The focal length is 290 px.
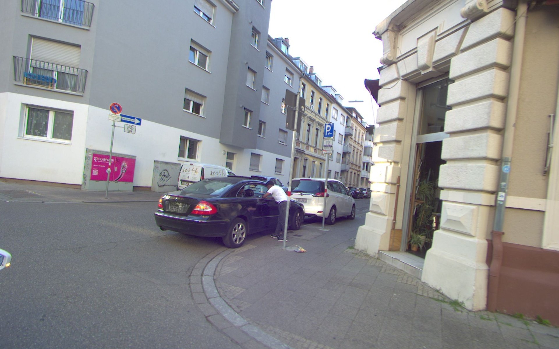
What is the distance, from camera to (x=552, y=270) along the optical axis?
11.7 feet

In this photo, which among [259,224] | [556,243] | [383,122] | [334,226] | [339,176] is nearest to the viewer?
[556,243]

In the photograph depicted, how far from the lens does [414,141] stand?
5740 mm

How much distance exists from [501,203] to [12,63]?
1577cm

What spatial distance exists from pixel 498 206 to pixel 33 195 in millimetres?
12590

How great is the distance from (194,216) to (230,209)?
2.44 ft

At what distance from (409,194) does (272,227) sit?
3395 millimetres

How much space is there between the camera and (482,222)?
154 inches

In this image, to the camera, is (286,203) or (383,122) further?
(286,203)

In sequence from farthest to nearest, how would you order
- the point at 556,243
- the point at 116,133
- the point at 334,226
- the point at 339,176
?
the point at 339,176 > the point at 116,133 > the point at 334,226 > the point at 556,243

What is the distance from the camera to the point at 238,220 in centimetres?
612

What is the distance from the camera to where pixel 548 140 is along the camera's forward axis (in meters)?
3.68

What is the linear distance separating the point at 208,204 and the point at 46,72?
11138 mm

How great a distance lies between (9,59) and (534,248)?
16.5m

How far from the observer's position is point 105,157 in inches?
481

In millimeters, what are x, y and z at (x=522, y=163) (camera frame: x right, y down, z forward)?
(3206, -243, 3813)

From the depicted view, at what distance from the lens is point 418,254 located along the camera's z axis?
5.77 m

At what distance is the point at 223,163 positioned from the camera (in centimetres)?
1962

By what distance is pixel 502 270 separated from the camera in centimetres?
369

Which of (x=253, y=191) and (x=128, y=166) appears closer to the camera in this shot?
(x=253, y=191)

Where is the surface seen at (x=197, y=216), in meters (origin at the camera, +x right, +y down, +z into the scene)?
(-1.56, 0.62, 5.39)

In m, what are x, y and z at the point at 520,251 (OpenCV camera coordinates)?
(3.11, 0.86, 3.73)

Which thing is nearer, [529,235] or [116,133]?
[529,235]
